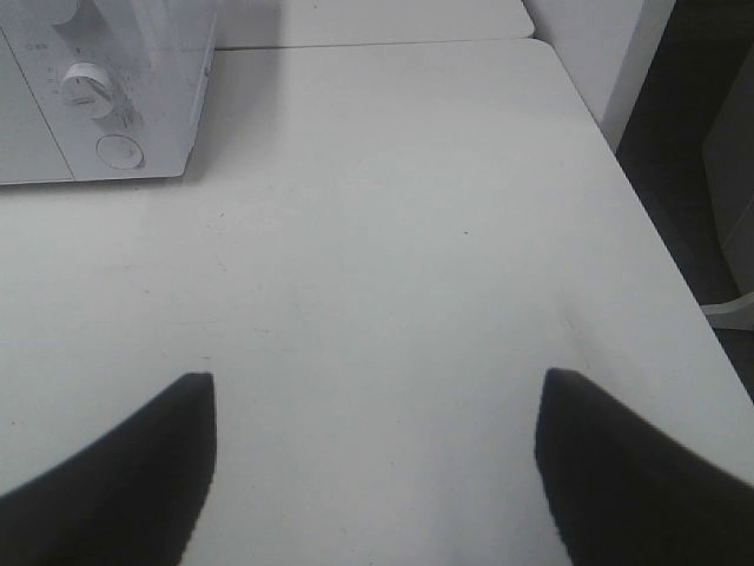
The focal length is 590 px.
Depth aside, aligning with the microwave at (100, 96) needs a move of 8 inches left and 1 inch up.
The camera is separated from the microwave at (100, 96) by 17 inches.
